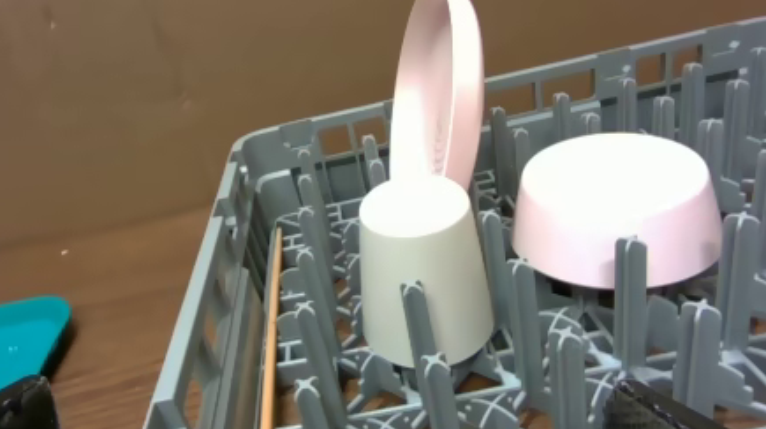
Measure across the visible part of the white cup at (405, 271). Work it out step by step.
Real span ≈ 6.2 cm
Edges: (362, 274), (483, 267)
Span in pixels = √((483 - 362)² + (274 - 267)²) = 121 px
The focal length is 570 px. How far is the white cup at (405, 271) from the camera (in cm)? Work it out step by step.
Depth = focal length × real span / span in pixels = 570 × 6.2 / 121 = 29.2 cm
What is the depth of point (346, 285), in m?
0.445
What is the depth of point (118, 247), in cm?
60.3
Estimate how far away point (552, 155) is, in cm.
35.5
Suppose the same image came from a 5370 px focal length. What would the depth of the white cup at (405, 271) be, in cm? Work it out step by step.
Depth = focal length × real span / span in pixels = 5370 × 6.2 / 121 = 275.2 cm
